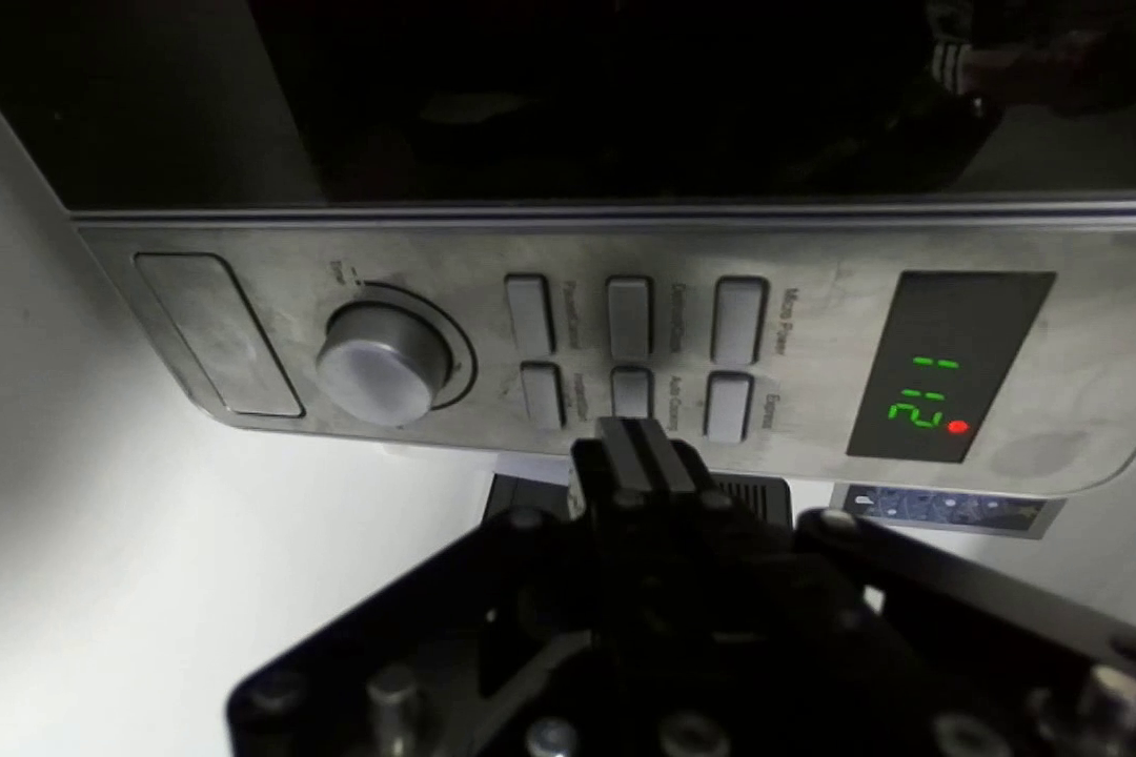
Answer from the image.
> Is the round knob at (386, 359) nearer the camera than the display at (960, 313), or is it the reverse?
the display
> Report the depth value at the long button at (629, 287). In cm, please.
roughly 15.1cm
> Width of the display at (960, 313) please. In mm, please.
roughly 25mm
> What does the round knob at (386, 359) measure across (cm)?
roughly 2.8cm
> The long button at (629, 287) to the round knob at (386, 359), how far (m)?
roughly 0.056m
